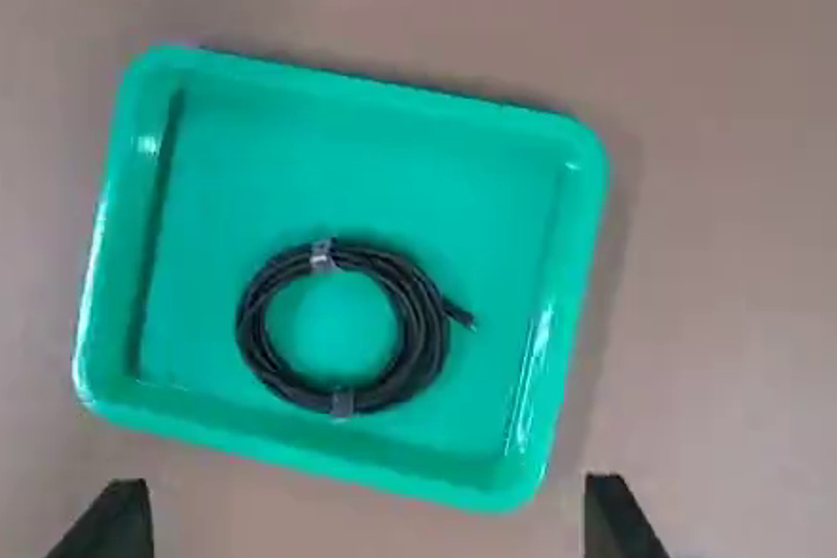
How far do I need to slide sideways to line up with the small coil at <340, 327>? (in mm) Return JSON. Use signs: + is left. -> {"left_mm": 45}
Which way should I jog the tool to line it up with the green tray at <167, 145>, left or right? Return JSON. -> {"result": "left"}
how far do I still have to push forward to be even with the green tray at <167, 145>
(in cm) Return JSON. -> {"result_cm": 38.2}
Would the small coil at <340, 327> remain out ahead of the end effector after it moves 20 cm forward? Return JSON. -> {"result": true}
